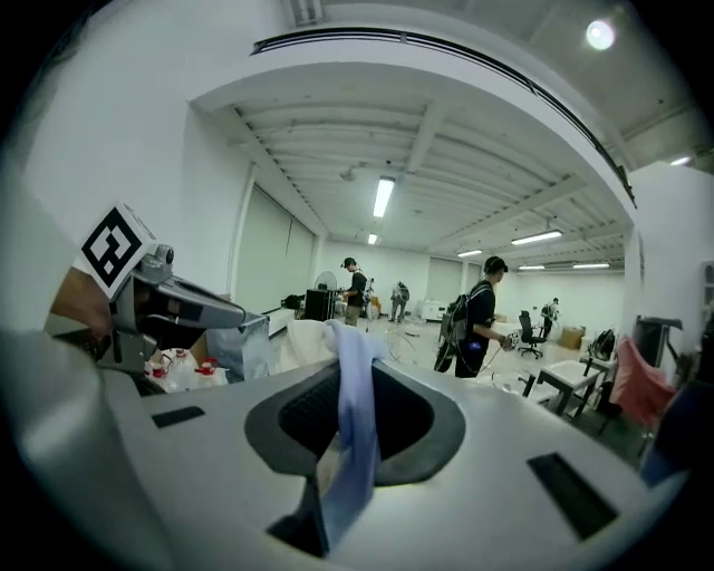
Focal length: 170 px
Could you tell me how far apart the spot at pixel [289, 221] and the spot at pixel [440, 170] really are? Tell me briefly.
Close to 311 cm.
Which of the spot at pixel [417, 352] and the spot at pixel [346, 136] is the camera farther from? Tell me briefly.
It would be the spot at pixel [417, 352].
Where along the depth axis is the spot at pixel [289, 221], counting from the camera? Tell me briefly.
The camera is 352 cm from the spot at pixel [289, 221].
